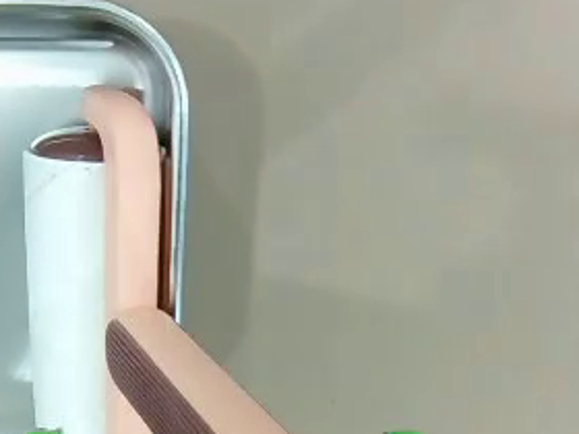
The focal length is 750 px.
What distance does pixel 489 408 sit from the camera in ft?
0.980

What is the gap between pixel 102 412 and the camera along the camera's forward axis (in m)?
0.222

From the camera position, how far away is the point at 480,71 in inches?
10.29

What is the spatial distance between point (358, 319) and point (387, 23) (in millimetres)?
109

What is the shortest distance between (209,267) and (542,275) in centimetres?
13.0

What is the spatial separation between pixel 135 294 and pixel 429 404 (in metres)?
0.145

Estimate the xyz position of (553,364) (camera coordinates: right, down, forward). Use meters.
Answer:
(0.111, 0.060, 0.297)

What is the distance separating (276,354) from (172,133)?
0.112 meters

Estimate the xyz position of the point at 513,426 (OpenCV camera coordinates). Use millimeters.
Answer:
(97, 88, 303)

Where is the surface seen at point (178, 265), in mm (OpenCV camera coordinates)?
(-31, 14, 212)

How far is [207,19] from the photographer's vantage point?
0.245 metres

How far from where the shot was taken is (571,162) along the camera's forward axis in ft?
0.902

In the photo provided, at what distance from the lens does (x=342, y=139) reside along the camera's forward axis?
262 mm

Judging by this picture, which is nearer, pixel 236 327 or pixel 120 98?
pixel 120 98

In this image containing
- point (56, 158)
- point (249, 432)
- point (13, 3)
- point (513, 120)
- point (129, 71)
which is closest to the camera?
point (249, 432)

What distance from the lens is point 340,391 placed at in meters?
0.287

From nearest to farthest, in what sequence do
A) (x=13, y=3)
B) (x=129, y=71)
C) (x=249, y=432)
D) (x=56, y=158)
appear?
(x=249, y=432)
(x=13, y=3)
(x=56, y=158)
(x=129, y=71)

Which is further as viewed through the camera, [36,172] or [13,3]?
[36,172]

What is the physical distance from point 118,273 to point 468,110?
0.457 feet

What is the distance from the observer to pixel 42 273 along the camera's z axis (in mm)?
218

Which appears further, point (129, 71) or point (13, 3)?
point (129, 71)

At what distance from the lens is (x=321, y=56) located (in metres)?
0.253

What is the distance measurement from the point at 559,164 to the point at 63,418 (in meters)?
0.201
